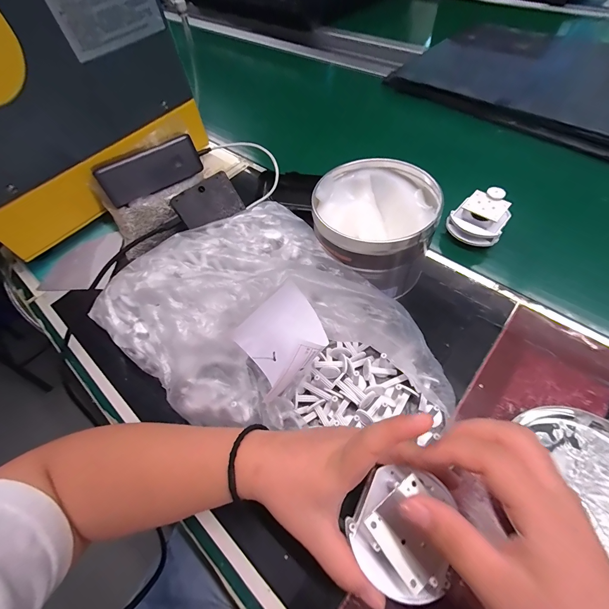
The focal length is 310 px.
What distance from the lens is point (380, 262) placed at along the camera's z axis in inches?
12.51

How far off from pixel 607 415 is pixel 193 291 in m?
0.390

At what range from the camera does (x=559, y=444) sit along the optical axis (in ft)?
0.885

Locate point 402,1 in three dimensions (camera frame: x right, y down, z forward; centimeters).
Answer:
(32.3, -99.9, 102.9)

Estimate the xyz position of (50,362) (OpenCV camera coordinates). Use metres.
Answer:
(-0.882, 0.203, 1.084)

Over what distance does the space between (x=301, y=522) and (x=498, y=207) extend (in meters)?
0.389

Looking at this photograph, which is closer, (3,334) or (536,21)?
(536,21)

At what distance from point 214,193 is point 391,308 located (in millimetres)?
260

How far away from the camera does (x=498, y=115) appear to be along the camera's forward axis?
1.804 feet

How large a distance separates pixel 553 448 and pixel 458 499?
4.83 inches

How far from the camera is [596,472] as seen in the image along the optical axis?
0.257 meters

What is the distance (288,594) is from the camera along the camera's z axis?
0.232m

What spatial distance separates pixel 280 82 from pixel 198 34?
10.88 inches

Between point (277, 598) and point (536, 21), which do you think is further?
point (536, 21)

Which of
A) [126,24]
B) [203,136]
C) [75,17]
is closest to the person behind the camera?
[75,17]

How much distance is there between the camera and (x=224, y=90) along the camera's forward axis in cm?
101.0

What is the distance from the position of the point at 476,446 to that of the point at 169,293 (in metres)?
0.267

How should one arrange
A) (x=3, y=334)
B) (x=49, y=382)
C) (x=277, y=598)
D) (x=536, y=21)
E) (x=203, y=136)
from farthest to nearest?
(x=3, y=334), (x=49, y=382), (x=536, y=21), (x=203, y=136), (x=277, y=598)

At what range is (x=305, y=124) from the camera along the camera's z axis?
3.758 feet

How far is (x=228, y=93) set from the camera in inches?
40.24

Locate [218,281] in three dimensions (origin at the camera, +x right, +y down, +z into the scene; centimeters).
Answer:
(-8.0, -2.1, 28.9)

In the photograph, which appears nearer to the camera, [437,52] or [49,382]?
[437,52]

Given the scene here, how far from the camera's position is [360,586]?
0.183m
